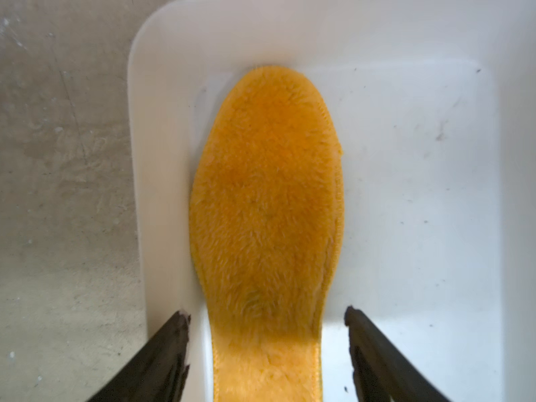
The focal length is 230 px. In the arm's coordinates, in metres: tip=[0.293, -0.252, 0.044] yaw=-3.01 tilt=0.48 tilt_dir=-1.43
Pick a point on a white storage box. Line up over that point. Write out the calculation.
White storage box: pixel (422, 174)
Going straight down, the gripper lands at: (271, 307)
Error right in the image ~ 0.083 m
Error up in the image ~ 0.062 m
Image right, in the arm's axes = (cos(yaw), sin(yaw)) = (cos(-3.01), sin(-3.01)) = (-0.991, -0.131)
Image up, in the arm's axes = (-sin(yaw), cos(yaw)) = (0.131, -0.991)
Move = error right * image right + error up * image up = 0.083 * (-0.991, -0.131) + 0.062 * (0.131, -0.991) = (-0.074, -0.072) m
Target = tip + move = (0.293, -0.252) + (-0.074, -0.072) = (0.219, -0.324) m
Length of the move = sqrt((-0.074)**2 + (-0.072)**2) = 0.103 m
Already lined up (within 0.02 m)? 0.103 >= 0.02, so no
